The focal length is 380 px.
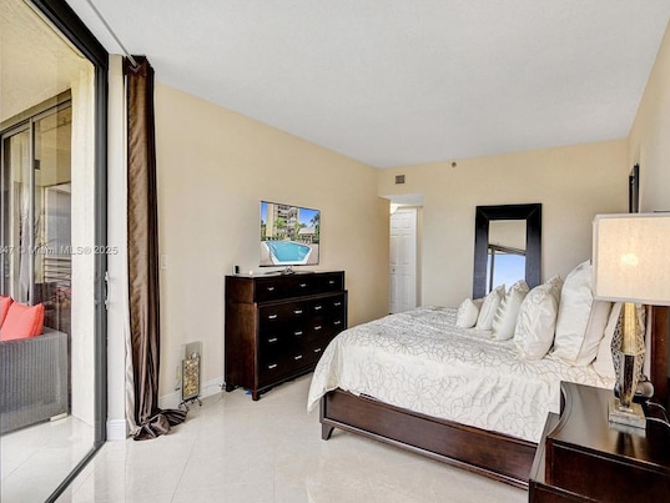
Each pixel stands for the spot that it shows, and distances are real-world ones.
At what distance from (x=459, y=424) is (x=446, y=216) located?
3.53 m

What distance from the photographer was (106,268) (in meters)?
2.70

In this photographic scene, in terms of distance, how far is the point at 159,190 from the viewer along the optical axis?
3.08 meters

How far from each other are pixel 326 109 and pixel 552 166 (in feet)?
9.55

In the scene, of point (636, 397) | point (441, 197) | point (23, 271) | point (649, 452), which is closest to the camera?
point (649, 452)

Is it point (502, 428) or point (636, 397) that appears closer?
point (636, 397)

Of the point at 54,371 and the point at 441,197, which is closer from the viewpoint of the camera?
the point at 54,371

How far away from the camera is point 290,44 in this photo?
93.5 inches

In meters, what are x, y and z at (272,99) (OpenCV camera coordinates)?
(-0.53, -1.31, 3.29)

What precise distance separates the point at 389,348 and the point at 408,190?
3629mm

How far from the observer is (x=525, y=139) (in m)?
4.17

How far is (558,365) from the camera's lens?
1986 mm

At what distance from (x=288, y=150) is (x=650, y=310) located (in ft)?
11.8

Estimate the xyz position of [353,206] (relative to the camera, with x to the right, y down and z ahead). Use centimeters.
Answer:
(28, -64, 539)

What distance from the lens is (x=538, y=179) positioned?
4541mm

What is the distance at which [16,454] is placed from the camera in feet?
6.63

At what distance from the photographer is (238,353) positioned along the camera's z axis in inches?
137

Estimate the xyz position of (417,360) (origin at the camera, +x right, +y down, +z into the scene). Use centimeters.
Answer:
(51, 67, 231)

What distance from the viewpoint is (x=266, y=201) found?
13.1 ft

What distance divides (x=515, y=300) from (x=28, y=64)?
3.20 metres

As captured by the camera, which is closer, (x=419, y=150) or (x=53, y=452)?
(x=53, y=452)

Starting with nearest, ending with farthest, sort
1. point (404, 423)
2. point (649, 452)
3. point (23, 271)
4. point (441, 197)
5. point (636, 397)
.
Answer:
point (649, 452), point (636, 397), point (23, 271), point (404, 423), point (441, 197)

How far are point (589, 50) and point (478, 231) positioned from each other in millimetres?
2792
